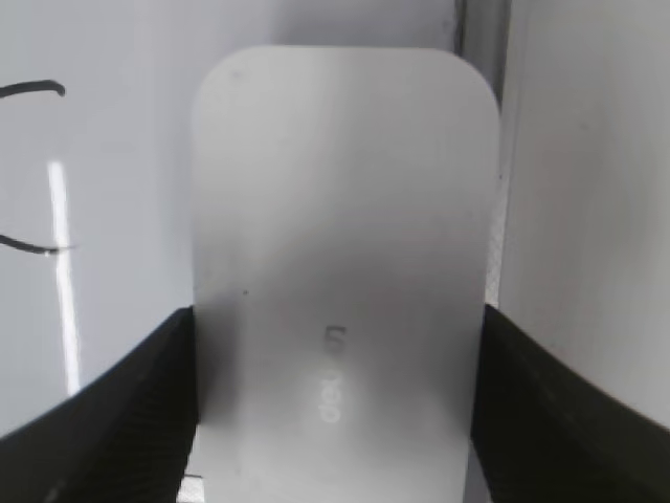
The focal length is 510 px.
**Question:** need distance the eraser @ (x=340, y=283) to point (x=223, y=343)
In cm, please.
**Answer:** 2.7 centimeters

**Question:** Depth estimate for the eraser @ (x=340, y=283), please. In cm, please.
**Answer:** 10.3 centimeters

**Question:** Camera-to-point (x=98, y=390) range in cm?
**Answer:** 8.3 centimeters

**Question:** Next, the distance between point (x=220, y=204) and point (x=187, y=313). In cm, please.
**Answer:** 2.6 centimeters

